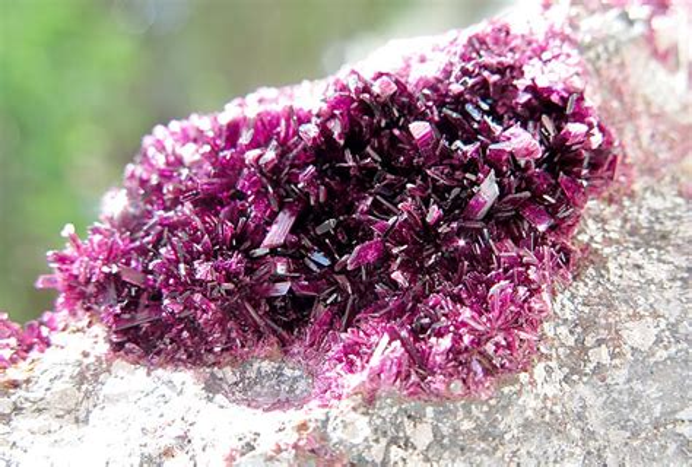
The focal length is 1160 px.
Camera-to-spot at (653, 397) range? About 8.9 cm
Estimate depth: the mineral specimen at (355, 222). About 9.3 cm
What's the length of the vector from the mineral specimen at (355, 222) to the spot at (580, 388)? About 2.2 cm
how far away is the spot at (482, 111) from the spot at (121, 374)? About 3.7 cm
